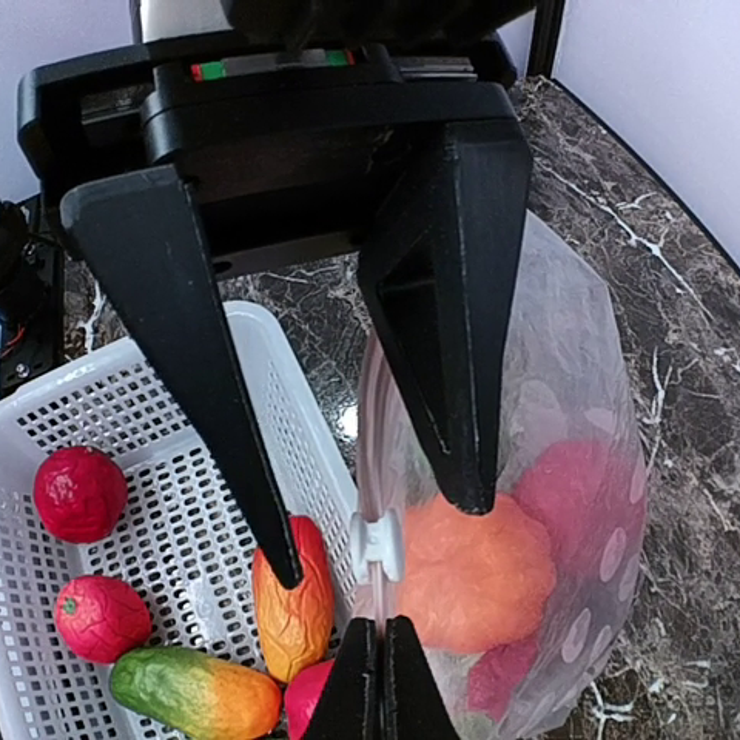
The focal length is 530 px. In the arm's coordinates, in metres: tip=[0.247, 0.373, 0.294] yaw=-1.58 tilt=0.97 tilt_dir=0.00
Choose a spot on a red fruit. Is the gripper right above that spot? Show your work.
Red fruit: pixel (100, 615)
Going straight down, the gripper lands at: (385, 646)
Offset right in the image ≈ -0.183 m
Offset up in the image ≈ 0.003 m
Image right, in the arm's axes = (cos(yaw), sin(yaw)) = (cos(-1.58), sin(-1.58)) = (-0.009, -1.000)
Image up, in the arm's axes = (-sin(yaw), cos(yaw)) = (1.000, -0.009)
Move = offset right * image right + offset up * image up = -0.183 * (-0.009, -1.000) + 0.003 * (1.000, -0.009) = (0.005, 0.183) m
Target = tip + move = (0.247, 0.373) + (0.005, 0.183) = (0.252, 0.556) m
Distance to move = sqrt(0.005^2 + 0.183^2) = 0.183 m
Lined up (within 0.02 m)? 0.183 >= 0.02, so no
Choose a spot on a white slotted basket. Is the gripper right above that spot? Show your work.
White slotted basket: pixel (182, 546)
Going straight down, the gripper lands at: (385, 646)
Offset right in the image ≈ -0.153 m
Offset up in the image ≈ 0.067 m
Image right, in the arm's axes = (cos(yaw), sin(yaw)) = (cos(-1.58), sin(-1.58)) = (-0.009, -1.000)
Image up, in the arm's axes = (-sin(yaw), cos(yaw)) = (1.000, -0.009)
Move = offset right * image right + offset up * image up = -0.153 * (-0.009, -1.000) + 0.067 * (1.000, -0.009) = (0.068, 0.152) m
Target = tip + move = (0.247, 0.373) + (0.068, 0.152) = (0.315, 0.525) m
Distance to move = sqrt(0.068^2 + 0.152^2) = 0.167 m
Lined up (within 0.02 m)? 0.167 >= 0.02, so no
